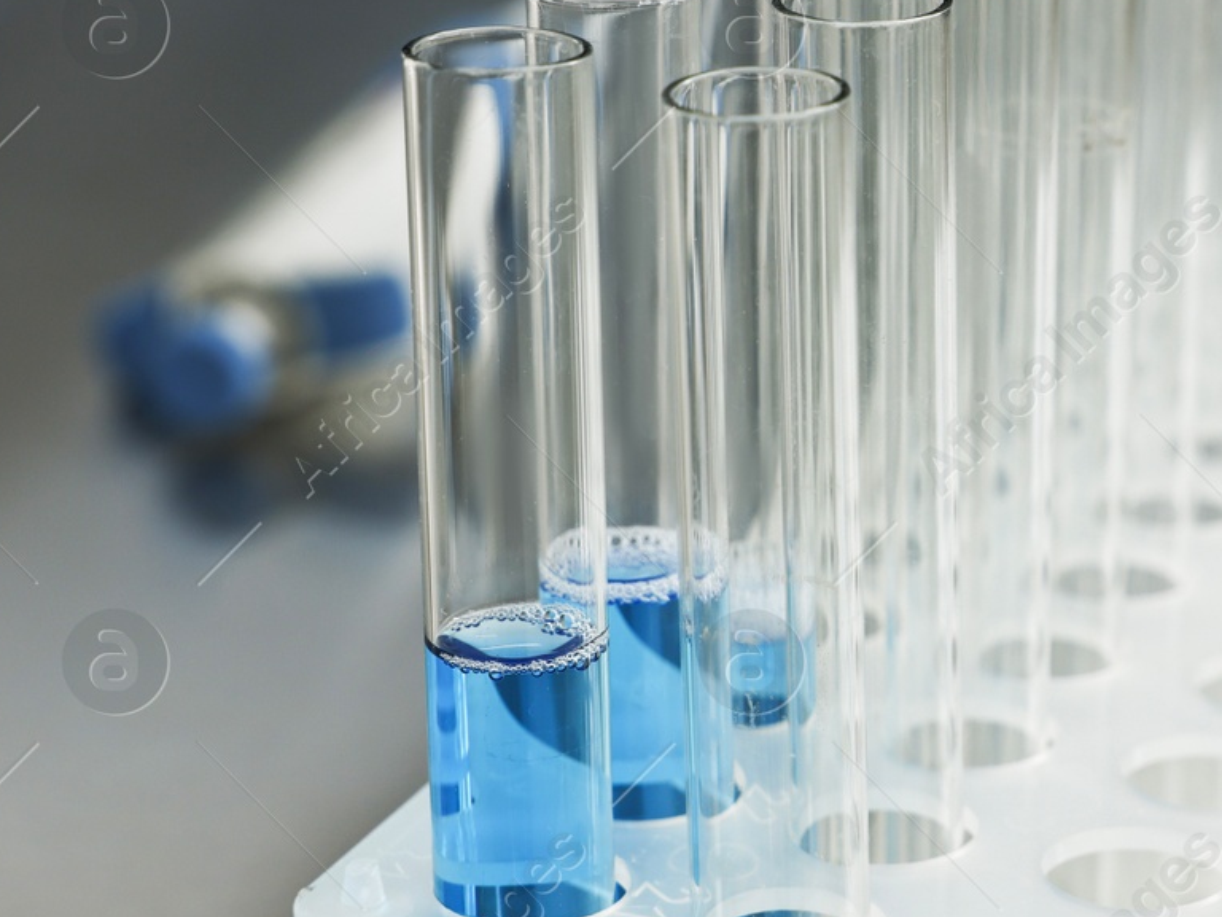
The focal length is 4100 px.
* **the test tube rim at column 494, row 35 observed depth (metres):** 0.33
